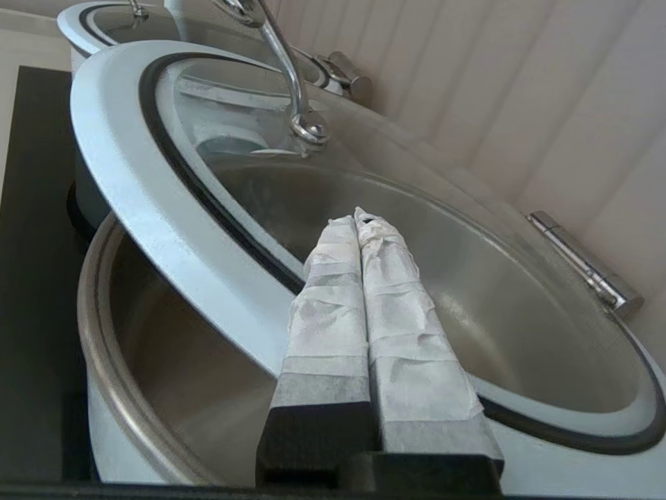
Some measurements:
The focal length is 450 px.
depth from camera for the spot at column 619, row 43
In millimetres, please. Leave out the unit.
366

depth of the spot at column 96, row 258
In millimetres, please. Leave out the unit.
224

Checking: how far is the spot at column 27, row 333 from the spot at column 26, row 78 (millimetres)? Leave out the unit.
486

